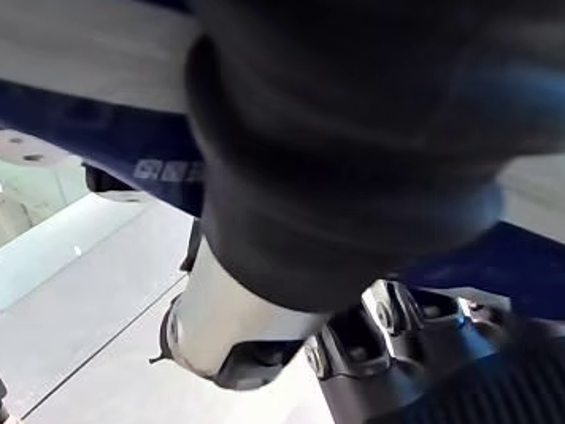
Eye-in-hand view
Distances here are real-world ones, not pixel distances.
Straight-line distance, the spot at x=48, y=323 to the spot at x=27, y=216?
About 18.0 cm

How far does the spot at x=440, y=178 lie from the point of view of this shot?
About 6.5 cm

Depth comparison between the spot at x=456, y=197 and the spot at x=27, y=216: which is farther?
The spot at x=27, y=216

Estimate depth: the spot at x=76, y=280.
About 71.7 cm

